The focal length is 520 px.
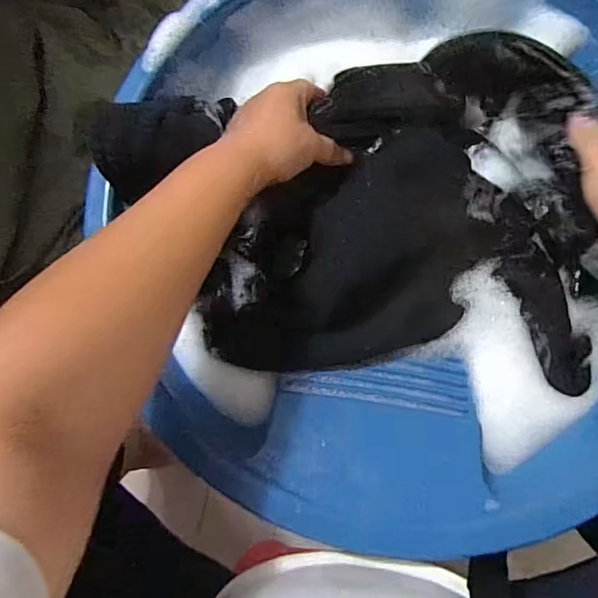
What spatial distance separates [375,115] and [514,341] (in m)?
0.212

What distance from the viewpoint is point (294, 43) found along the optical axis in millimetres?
481

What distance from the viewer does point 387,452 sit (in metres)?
0.382

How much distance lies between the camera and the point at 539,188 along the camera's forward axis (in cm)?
42.9

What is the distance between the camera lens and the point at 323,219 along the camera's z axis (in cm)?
41.0

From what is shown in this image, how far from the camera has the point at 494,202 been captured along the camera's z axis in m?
0.424

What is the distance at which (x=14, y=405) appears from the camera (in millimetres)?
225

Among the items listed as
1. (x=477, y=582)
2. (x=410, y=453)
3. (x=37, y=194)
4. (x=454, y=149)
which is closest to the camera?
(x=477, y=582)

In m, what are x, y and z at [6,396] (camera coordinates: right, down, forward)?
(-0.120, 0.039, 0.224)

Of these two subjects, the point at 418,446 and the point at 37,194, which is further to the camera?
the point at 37,194

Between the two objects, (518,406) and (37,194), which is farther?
(37,194)

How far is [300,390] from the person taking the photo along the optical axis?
406 millimetres

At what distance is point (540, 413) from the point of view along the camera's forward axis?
393mm

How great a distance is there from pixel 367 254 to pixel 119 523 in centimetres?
26.2

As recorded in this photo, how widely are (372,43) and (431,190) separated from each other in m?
0.184

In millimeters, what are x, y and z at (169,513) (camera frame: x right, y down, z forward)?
(-175, 287, 754)

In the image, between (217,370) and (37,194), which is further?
(37,194)

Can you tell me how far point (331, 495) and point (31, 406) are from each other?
0.218 meters

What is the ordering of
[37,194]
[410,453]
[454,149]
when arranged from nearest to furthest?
[410,453], [454,149], [37,194]

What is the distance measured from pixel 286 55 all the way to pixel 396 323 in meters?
0.281

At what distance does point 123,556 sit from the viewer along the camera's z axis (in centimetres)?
37.6

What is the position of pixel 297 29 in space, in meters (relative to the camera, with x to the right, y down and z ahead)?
(-0.001, -0.259, 0.473)

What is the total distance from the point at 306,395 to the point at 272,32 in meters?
0.332
